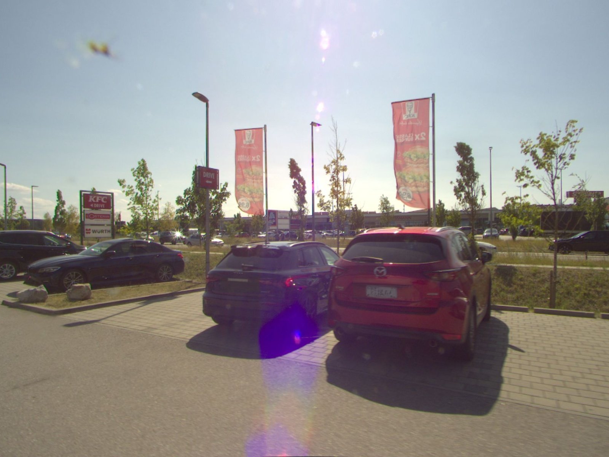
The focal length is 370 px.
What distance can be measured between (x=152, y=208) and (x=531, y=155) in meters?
19.9

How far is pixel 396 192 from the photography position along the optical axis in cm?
1394

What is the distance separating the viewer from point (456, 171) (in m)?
20.7

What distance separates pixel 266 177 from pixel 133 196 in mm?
9390

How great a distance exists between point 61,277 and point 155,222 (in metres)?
12.0

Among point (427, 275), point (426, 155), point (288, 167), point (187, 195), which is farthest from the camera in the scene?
point (288, 167)

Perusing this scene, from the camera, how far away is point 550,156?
11.6 m

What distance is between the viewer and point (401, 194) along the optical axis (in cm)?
1404

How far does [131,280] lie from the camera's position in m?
11.6

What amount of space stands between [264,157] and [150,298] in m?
10.1

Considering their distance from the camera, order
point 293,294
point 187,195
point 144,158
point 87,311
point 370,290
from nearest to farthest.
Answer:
point 370,290 → point 293,294 → point 87,311 → point 187,195 → point 144,158

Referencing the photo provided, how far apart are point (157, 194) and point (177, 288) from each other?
42.9ft

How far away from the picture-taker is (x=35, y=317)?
706 centimetres

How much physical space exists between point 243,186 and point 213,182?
4980 mm

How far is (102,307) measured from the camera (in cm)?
806

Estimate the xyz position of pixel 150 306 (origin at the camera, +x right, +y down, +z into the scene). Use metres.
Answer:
(-3.42, 1.66, 8.23)

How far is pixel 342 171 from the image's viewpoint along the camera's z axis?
50.1 feet

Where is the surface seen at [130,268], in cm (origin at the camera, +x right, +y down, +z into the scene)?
(-544, 120, 1164)

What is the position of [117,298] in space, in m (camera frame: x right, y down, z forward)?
(-4.50, 1.62, 8.94)

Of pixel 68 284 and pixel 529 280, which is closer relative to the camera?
pixel 68 284

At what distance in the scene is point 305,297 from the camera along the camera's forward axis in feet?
19.0

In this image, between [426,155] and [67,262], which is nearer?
[67,262]
